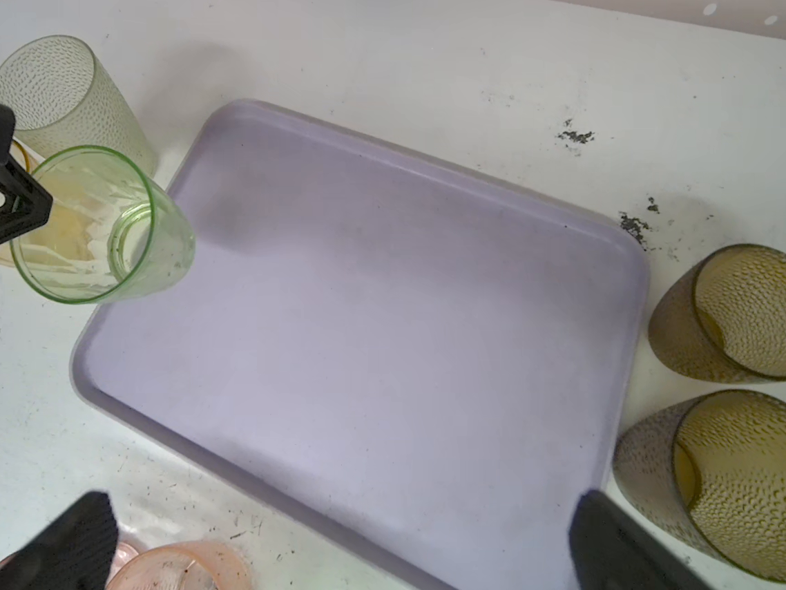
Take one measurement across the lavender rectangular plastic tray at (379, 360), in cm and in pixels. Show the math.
Real size ≈ 27.6 cm
Edge pixels: (302, 521), (494, 181)
Size in pixels = √((494 - 302)² + (521 - 181)²) = 390 px
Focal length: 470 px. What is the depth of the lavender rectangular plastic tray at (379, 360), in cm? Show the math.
Depth = focal length · real size / size in pixels = 470 · 27.6 / 390 = 33.3 cm
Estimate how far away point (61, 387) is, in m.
0.365
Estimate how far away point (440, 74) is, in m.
0.434
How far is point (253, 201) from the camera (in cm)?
40.2
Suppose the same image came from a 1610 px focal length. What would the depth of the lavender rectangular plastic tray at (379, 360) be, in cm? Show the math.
Depth = focal length · real size / size in pixels = 1610 · 27.6 / 390 = 113.9 cm
